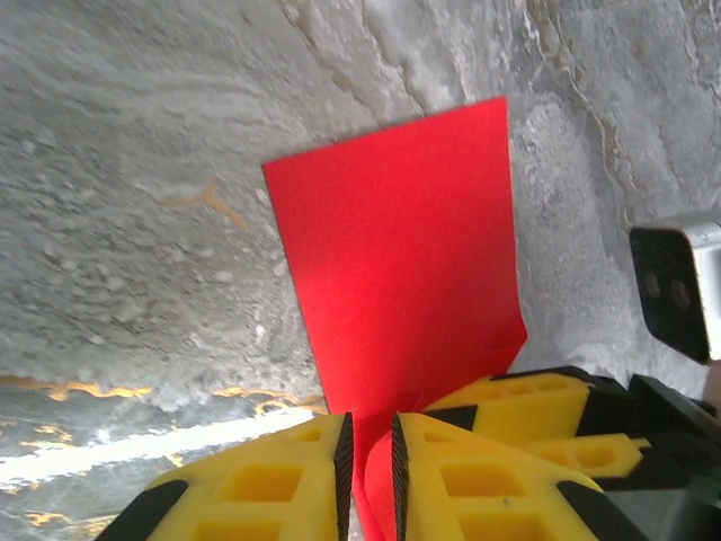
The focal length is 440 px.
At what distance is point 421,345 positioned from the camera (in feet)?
0.526

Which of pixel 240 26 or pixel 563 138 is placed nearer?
pixel 240 26

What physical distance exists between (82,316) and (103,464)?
0.125 feet

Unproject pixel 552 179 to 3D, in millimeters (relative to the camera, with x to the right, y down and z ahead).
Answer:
(78, -38, 183)

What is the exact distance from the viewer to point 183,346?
0.363 feet

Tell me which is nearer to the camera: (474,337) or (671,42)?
(474,337)

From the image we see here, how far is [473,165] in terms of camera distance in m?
0.155

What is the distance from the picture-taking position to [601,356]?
24.8 centimetres

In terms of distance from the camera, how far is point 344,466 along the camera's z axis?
0.072m

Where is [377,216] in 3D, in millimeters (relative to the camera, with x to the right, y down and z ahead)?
(4, -17, 136)

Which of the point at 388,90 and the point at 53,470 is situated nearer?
the point at 53,470

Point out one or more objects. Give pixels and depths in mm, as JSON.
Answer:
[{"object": "paper", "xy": [395, 259], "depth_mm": 144}]

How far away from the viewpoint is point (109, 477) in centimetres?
10.7

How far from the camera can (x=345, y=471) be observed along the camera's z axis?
0.075 metres

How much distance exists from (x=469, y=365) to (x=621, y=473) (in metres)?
0.072

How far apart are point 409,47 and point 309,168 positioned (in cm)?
4.8

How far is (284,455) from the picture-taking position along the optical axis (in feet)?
0.233
